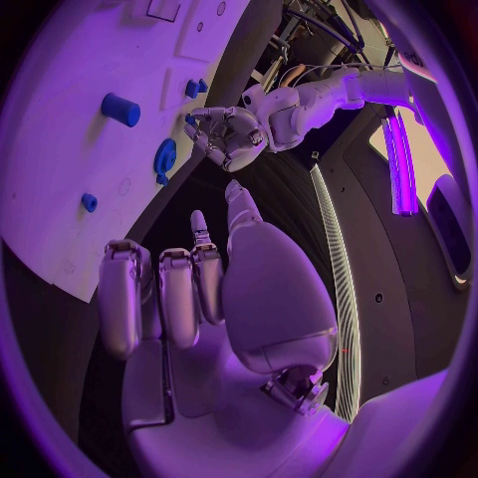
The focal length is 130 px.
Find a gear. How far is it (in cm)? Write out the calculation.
Pixel: (164, 158)
Opposite edges: (157, 181), (171, 139)
Size in pixels = √((171 − 157)² + (181 − 139)²) = 44 px
Real size ≈ 7.4 cm
Depth = focal length × real size ÷ size in pixels = 130 × 7.4 ÷ 44 = 21.9 cm
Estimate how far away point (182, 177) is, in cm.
41.7
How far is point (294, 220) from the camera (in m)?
1.488
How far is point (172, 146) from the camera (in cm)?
21.9
